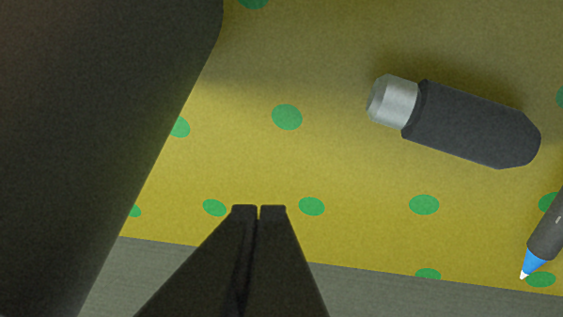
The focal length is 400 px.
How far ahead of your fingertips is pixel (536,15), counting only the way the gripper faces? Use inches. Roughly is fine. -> Approximately 2 inches
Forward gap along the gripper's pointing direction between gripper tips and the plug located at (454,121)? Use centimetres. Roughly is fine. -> Approximately 3 centimetres
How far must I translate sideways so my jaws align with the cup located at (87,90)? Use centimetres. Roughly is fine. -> 2 centimetres to the left
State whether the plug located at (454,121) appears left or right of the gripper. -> Right
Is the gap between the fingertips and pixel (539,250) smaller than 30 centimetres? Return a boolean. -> True
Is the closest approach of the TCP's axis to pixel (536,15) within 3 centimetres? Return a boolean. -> False
